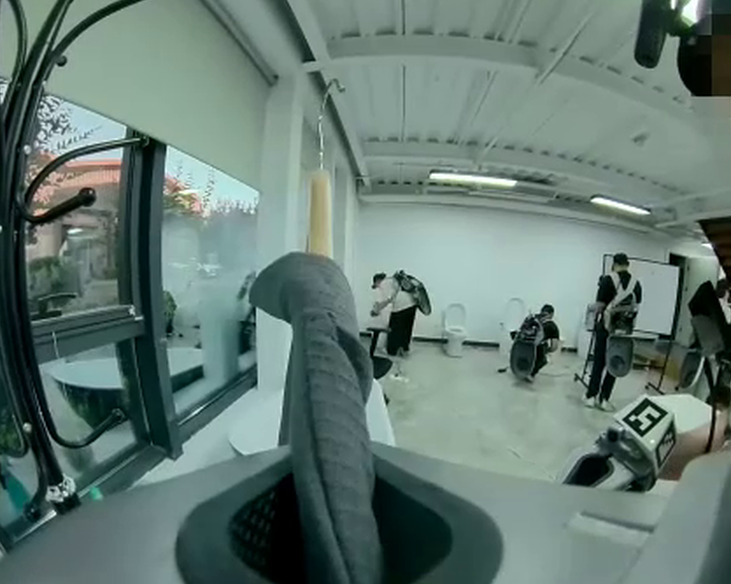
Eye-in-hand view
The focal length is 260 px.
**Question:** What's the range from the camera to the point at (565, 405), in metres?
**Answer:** 2.417m

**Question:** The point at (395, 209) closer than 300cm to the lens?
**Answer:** no

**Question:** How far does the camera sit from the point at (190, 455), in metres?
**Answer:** 0.900m

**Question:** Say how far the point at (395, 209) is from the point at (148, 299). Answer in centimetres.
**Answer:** 406.9cm

